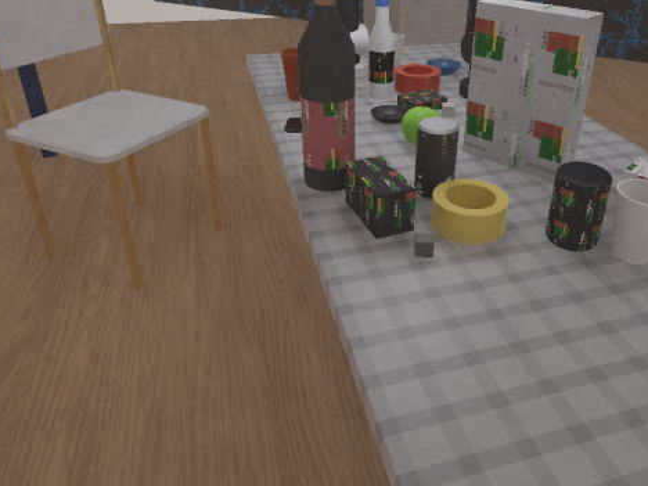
Operator: i need the depth for the surface at <507, 200>
Roughly is fine.
Robot: Approximately 0.79 meters.
Operator: Which one is farther, camera-wise: the can near <578, 205> or the bottle near <381, 54>?
Robot: The bottle.
Operator: Of the two, the surface at <634, 240> and the surface at <93, 190>, which one is farther back?
Robot: The surface at <93, 190>.
Operator: Checking: how far is the surface at <459, 105> from my camera right now? Roughly is fine.
Robot: Approximately 1.26 meters.
